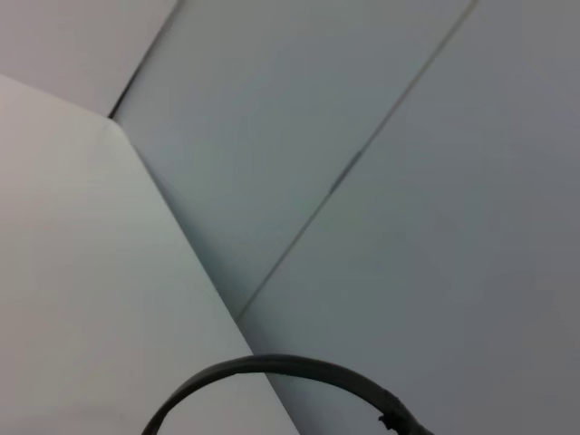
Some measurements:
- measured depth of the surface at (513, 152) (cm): 40.9
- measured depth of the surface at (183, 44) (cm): 72.2
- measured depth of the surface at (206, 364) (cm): 44.8
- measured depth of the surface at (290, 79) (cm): 58.2
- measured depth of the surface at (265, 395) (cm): 46.1
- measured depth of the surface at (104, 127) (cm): 75.2
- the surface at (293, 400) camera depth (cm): 50.1
